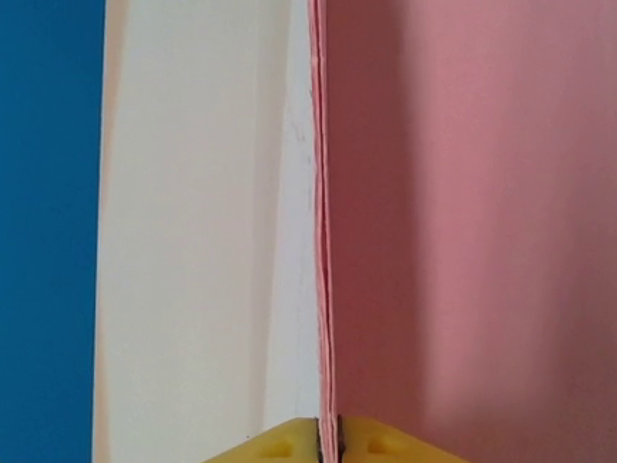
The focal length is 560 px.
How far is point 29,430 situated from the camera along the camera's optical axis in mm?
391

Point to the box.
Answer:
(553, 184)

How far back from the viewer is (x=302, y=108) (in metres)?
0.381

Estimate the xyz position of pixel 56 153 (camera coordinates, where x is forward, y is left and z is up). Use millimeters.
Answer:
(381, 169, 53)

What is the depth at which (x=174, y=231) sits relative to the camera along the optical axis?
1.353 feet

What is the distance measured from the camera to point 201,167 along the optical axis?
41.4 centimetres

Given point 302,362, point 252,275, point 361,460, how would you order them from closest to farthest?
point 361,460, point 302,362, point 252,275

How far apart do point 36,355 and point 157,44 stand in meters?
0.231

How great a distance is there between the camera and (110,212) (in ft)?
1.299

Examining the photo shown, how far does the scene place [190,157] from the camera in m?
0.411

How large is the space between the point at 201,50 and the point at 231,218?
0.123 metres

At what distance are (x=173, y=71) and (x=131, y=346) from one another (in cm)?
20.0

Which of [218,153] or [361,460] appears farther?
[218,153]

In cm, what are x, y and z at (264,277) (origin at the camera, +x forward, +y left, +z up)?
(43.7, 3.4, -3.5)

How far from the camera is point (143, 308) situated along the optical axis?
0.410 m

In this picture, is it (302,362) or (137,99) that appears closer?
(302,362)

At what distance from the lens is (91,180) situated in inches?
15.36
